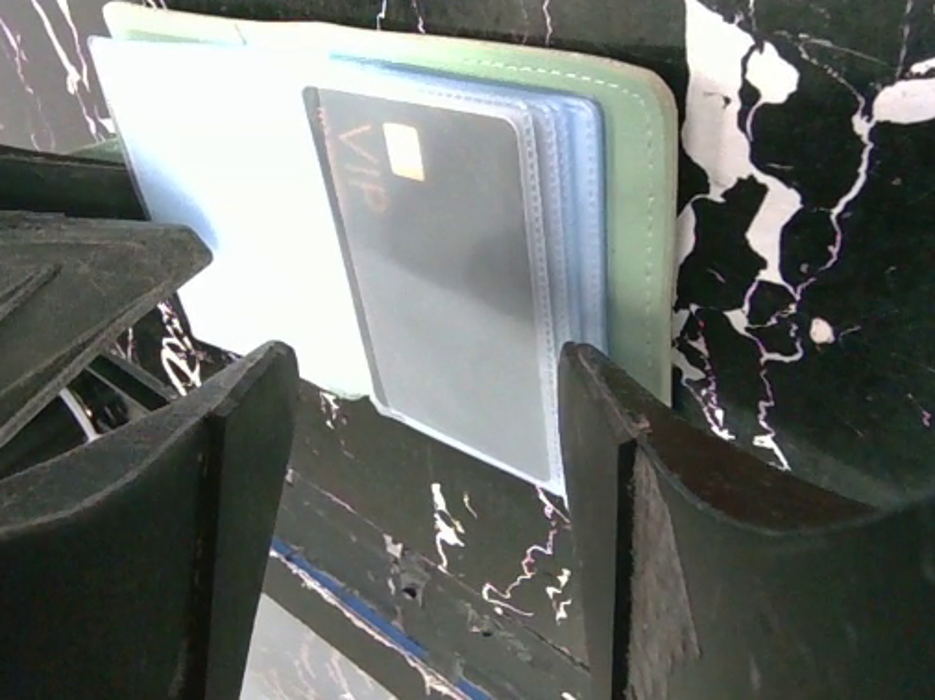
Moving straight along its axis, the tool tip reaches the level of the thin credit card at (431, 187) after 1 inch.
